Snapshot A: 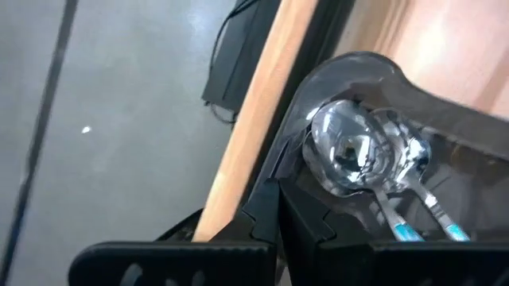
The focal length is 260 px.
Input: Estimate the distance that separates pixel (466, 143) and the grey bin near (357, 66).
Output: 7 cm
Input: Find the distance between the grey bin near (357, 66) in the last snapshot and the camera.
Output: 14 cm
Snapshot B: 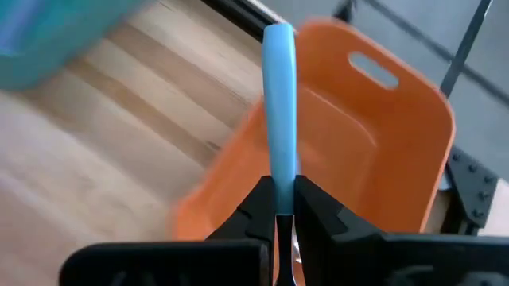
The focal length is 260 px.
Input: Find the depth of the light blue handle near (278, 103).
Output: 9 cm
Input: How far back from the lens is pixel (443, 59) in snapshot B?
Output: 131 cm
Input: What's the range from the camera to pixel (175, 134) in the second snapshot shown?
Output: 23 cm
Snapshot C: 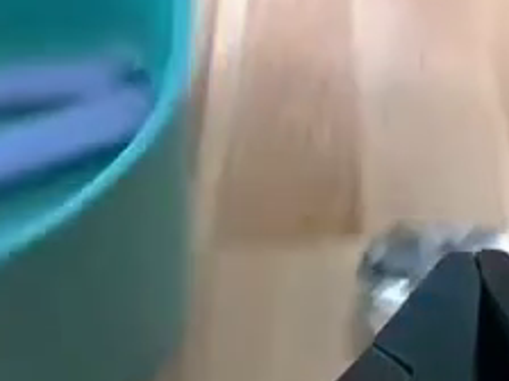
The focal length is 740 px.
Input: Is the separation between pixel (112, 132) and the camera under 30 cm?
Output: yes
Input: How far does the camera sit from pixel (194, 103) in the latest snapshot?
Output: 22 cm
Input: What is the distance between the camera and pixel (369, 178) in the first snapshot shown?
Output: 14 cm
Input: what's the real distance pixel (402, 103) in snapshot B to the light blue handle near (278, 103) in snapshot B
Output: 18 cm
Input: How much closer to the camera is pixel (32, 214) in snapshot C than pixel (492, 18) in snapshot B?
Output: 127 cm
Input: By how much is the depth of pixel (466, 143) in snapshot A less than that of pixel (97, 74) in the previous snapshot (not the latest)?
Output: 9 cm
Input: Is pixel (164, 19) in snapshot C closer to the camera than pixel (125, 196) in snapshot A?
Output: yes
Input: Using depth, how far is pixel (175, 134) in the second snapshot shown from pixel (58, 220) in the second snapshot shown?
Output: 11 cm
